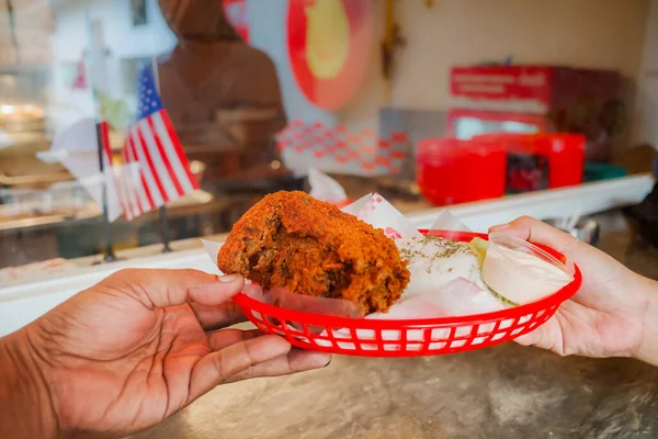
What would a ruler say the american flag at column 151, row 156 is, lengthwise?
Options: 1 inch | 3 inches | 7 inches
7 inches
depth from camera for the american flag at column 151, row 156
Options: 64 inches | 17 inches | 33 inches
33 inches
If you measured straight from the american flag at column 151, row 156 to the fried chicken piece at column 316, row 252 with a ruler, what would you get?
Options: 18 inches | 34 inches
18 inches
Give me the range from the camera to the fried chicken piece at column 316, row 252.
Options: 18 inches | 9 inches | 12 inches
18 inches
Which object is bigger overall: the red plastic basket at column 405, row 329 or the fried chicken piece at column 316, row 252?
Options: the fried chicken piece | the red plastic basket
the red plastic basket
